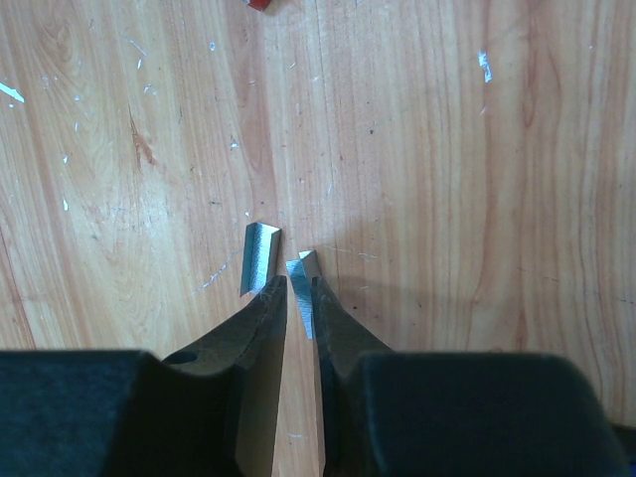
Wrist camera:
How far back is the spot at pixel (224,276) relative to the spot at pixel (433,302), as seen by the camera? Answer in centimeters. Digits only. 3.7
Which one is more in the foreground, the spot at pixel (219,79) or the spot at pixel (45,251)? spot at pixel (219,79)
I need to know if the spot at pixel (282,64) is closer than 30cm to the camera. Yes
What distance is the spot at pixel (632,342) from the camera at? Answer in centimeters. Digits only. 12.4
